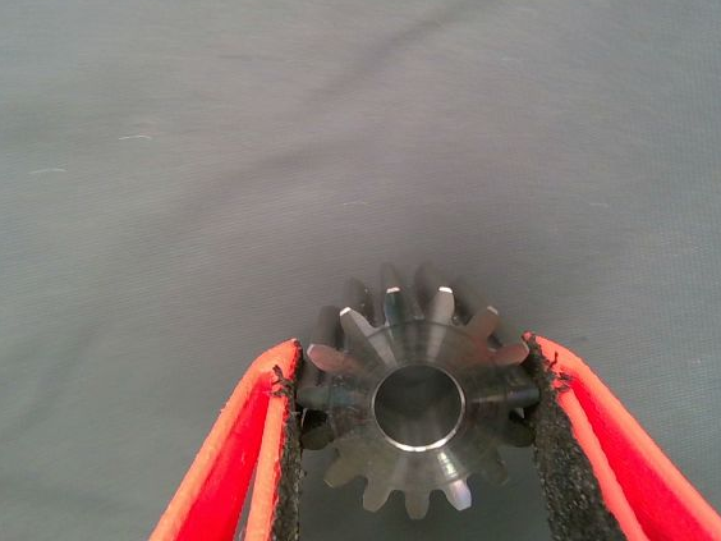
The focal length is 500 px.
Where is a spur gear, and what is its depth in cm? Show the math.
Position in the image: (385, 400)
Edges: (317, 328), (500, 456)
Size in the image = sqrt((500 - 317)^2 + (456 - 328)^2) = 223 px
Actual size ≈ 3.9 cm
Depth = focal length * actual size / size in the image = 500 * 3.9 / 223 = 8.7 cm
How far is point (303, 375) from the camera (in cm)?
8.7
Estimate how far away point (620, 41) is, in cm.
11.8
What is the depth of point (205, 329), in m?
0.125
